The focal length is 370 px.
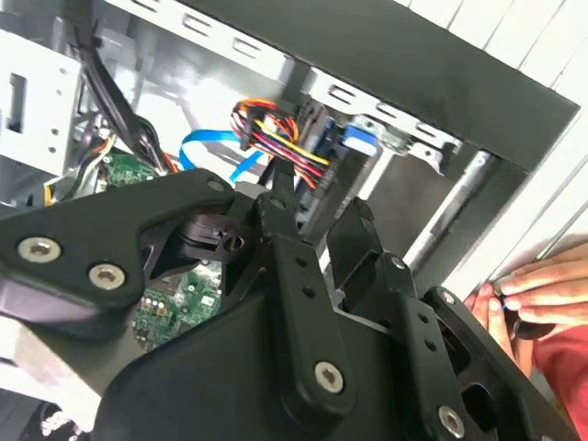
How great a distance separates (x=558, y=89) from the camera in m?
0.33

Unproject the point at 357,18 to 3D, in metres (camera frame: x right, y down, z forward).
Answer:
(0.027, -0.083, 0.149)

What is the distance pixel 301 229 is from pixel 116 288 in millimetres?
159

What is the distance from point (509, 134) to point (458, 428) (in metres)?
0.15

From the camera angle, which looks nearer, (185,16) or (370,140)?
(185,16)

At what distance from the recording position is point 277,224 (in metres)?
0.11

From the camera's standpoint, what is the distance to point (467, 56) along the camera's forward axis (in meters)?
0.16

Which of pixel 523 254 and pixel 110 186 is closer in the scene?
pixel 110 186

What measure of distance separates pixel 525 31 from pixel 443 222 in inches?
9.07

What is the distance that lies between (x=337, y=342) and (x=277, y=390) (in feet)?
0.05

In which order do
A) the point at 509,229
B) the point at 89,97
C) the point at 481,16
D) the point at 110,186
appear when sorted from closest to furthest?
1. the point at 89,97
2. the point at 481,16
3. the point at 110,186
4. the point at 509,229

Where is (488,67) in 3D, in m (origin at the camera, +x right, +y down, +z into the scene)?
(0.086, -0.066, 0.158)

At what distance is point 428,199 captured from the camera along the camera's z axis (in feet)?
0.80

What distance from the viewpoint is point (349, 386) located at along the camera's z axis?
0.204 feet

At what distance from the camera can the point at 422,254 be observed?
0.21 m

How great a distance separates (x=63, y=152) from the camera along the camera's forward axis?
0.601ft

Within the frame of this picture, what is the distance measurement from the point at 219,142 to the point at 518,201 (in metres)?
0.32

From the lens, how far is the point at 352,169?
7.92 inches

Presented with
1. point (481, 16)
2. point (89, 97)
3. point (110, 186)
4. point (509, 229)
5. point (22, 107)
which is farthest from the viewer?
point (509, 229)

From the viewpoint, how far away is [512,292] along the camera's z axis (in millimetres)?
409

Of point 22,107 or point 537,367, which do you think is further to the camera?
point 537,367

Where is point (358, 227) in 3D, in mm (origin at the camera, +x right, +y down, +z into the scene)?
(26, 3, 143)

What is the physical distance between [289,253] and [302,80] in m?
0.10
